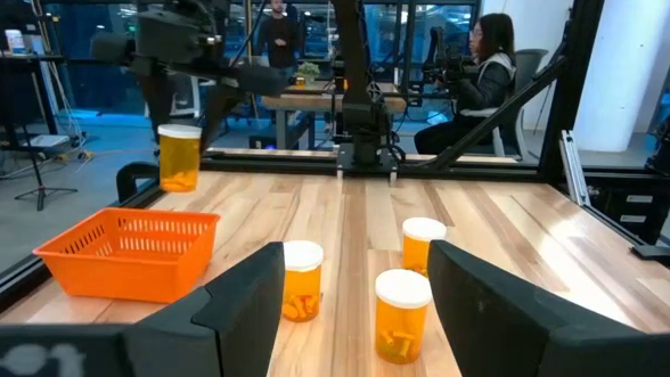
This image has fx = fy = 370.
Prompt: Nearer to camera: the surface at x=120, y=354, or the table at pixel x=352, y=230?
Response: The surface at x=120, y=354

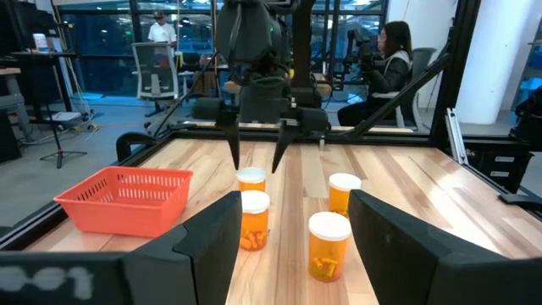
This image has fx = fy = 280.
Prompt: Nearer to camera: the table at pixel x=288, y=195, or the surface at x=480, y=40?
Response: The table at pixel x=288, y=195

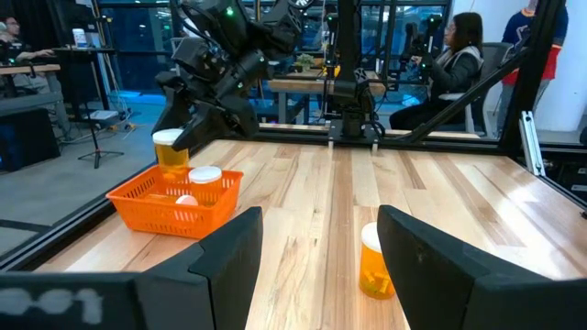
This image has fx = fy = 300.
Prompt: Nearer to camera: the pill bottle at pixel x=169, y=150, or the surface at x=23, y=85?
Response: The pill bottle at pixel x=169, y=150

